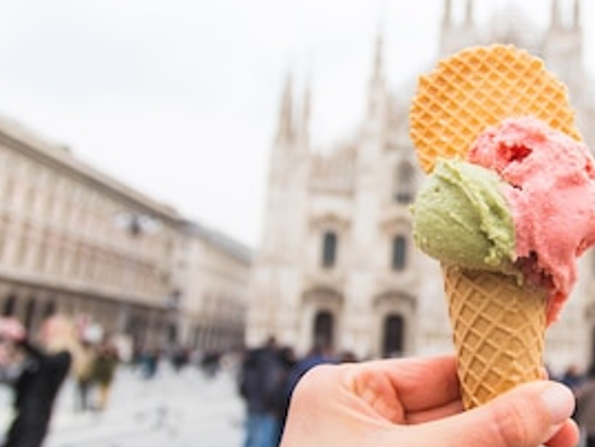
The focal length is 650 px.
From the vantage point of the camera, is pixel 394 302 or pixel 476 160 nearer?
pixel 476 160

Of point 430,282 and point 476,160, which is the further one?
point 430,282

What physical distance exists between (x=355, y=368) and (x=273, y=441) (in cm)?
473

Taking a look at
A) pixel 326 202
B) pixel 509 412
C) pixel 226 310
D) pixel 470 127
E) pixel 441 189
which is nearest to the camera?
pixel 509 412

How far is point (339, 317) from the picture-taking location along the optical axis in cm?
3017

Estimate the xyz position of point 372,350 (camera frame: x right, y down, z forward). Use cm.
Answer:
(323, 536, 2720)

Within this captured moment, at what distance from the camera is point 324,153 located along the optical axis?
3200cm

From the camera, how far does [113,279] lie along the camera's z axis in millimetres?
41800

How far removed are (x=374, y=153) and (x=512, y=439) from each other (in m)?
28.7

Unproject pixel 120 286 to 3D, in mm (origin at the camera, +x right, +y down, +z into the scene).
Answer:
(-10268, 3863, 42101)

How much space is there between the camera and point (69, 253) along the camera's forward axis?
3779 cm

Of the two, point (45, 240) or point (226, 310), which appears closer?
point (45, 240)

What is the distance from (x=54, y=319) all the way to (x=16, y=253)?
31.3 m

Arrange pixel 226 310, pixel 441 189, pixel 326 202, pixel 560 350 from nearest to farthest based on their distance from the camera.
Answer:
pixel 441 189, pixel 560 350, pixel 326 202, pixel 226 310

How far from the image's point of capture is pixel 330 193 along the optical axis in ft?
102

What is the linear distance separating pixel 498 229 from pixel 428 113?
557 mm

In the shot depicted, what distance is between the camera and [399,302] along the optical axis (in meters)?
28.9

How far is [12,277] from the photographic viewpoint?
33.5 m

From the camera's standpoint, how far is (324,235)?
1217 inches

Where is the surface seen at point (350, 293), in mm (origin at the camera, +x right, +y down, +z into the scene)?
(2402, 3028, 28376)

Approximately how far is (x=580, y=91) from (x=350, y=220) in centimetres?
1215

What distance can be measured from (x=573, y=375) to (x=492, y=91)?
9.16 m

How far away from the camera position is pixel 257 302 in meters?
29.0
